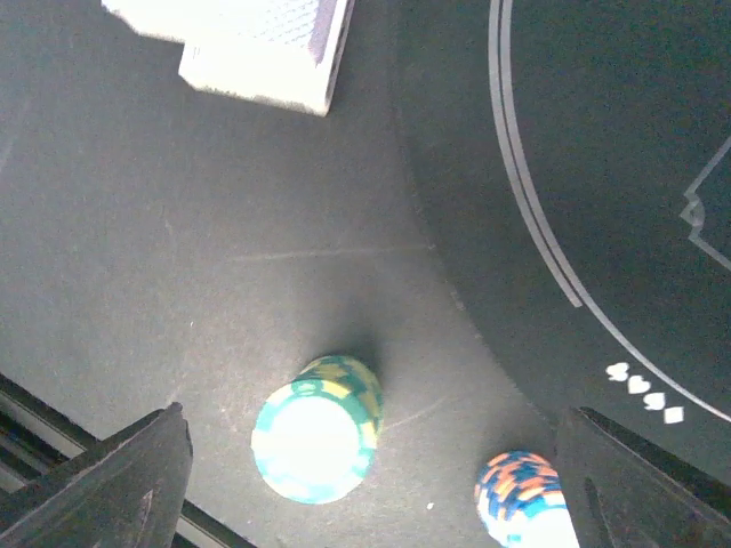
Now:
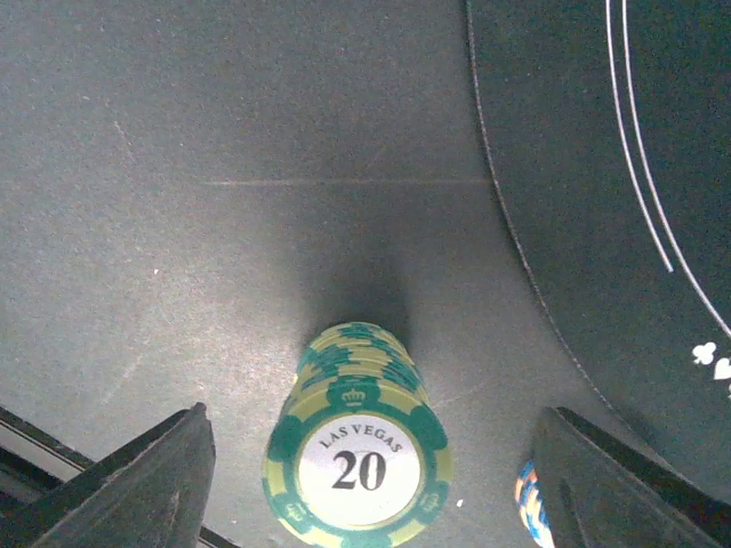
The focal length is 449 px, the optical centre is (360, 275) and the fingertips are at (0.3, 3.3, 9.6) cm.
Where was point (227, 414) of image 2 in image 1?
[243, 431]
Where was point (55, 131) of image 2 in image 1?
[126, 231]
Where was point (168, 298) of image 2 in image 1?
[200, 343]
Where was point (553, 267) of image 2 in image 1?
[483, 306]
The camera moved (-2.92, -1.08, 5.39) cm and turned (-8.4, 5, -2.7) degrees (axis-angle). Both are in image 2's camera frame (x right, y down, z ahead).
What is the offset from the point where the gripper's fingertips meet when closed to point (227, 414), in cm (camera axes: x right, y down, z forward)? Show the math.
Same point in image 1: (243, 431)
Lens distortion: small
Corrected for the turn = (243, 431) rotated by (8.4, -5, 2.7) degrees = (200, 357)
Disparity in y = 357 - 414 = -57 px
Pixels from centre = 357 - 275 = 82 px
Depth = (focal length · move down - pixels from centre · move ahead) / disparity = (449 · (-1.08) - 82 · 5.39) / (-57) = (-484.92 - 441.98) / (-57) = -926.9 / (-57) = 16.3 cm
Right of the camera = (x - centre x) · depth / focal length = (227 - 360) · 16.3 / 449 = -4.8 cm
Down from the camera = (y - centre y) · depth / focal length = (414 - 275) · 16.3 / 449 = 5.0 cm
Offset = (right, down, depth) - fingertips = (-4.8, 5.0, 16.3) - (0.3, 3.3, 9.6) = (-5.1, 1.7, 6.7) cm
Between the fingers? no
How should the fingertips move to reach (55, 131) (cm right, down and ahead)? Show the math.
Same point in image 1: (126, 231)
Lens distortion: small, but the parallax is too slight for a reliable depth
Estimated depth ≈ 14.4 cm
Right of the camera ≈ -10.0 cm
Down from the camera ≈ -4.7 cm
Offset = (right, down, depth) - fingertips = (-10.0, -4.7, 14.4) - (0.3, 3.3, 9.6) = (-10.3, -8.0, 4.8) cm
Between the fingers? no
